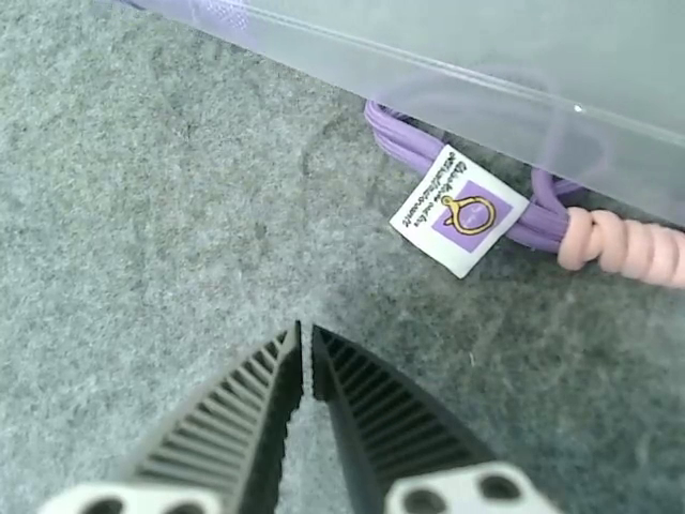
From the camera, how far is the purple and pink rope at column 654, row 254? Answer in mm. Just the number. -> 130
